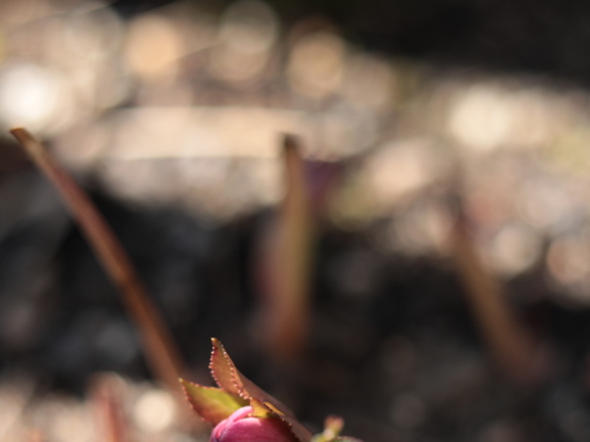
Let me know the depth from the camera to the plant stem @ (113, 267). 21.7 cm
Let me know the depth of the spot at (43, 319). 29.9 cm
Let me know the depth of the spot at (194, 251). 30.7 cm
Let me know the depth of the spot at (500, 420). 27.4 cm
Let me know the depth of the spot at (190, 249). 30.8 cm
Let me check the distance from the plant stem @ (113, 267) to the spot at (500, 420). 10.5 cm
